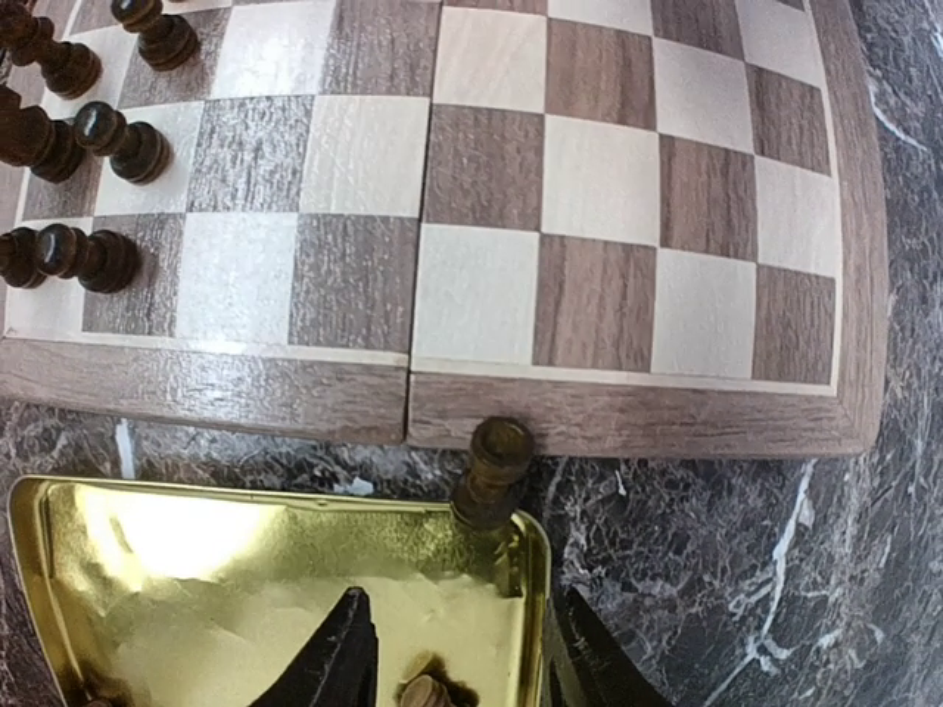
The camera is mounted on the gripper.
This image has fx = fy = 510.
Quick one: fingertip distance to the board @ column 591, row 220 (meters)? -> ~0.091 m.
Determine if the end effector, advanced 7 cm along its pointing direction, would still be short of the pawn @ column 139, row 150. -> No.
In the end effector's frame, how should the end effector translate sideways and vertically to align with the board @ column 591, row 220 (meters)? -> Right 0.031 m / up 0.067 m.
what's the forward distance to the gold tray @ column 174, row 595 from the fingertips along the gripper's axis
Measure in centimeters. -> ~2.4 cm.
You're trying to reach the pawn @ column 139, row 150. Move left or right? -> Left.
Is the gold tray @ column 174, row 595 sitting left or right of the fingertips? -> Left.
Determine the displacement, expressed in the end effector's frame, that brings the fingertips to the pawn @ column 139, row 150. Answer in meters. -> Left 0.077 m / up 0.089 m / forward 0.046 m.
